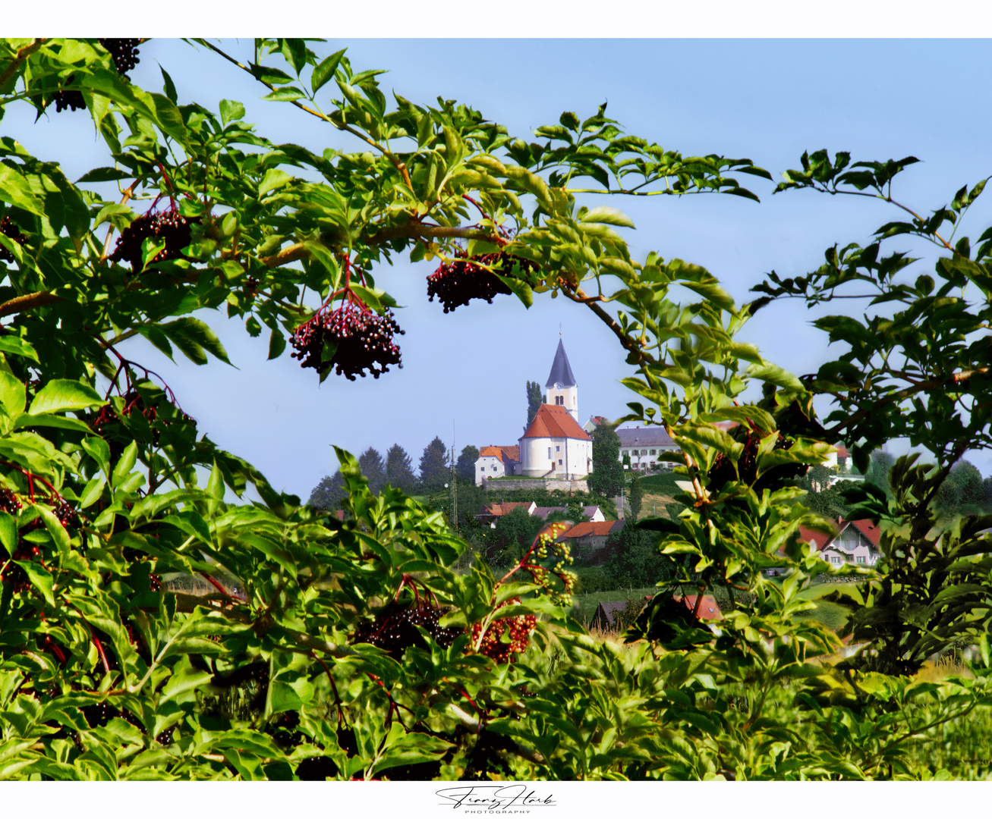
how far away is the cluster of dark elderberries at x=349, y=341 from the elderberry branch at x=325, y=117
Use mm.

roughly 304 mm

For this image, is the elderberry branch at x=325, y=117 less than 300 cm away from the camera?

yes

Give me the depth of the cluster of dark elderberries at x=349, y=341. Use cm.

roughly 148.2 cm

